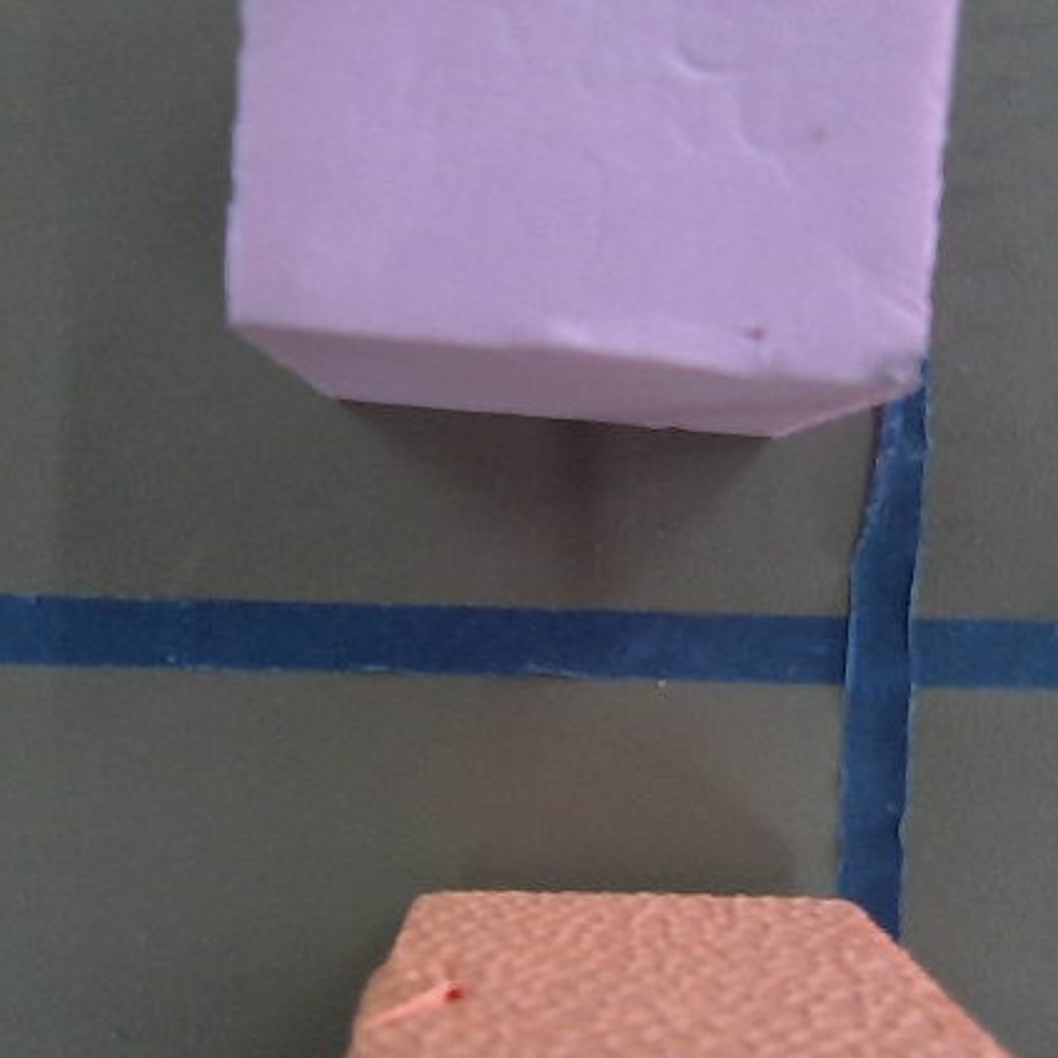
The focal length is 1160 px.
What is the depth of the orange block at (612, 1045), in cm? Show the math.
Physical size ≈ 5.7 cm
Edge pixels: (353, 1045), (994, 1045)
Size in pixels = 994 − 353 = 641 px
Distance from the camera = focal length × physical size / size in pixels = 1160 × 5.7 / 641 = 10.3 cm
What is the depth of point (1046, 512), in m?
0.163
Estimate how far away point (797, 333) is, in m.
0.101
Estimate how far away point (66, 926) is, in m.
0.158
